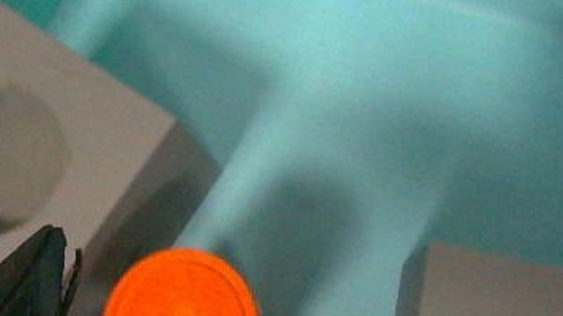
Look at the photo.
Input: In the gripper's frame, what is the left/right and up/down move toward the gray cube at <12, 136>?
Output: Left 9.1cm, down 5.8cm.
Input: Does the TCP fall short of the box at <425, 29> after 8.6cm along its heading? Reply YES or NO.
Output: YES.
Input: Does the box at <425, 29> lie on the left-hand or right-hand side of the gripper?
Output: Right.
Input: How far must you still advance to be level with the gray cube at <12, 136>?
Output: 11.0cm.
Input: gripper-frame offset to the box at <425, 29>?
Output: Right 7.3cm, down 5.6cm, forward 19.4cm.
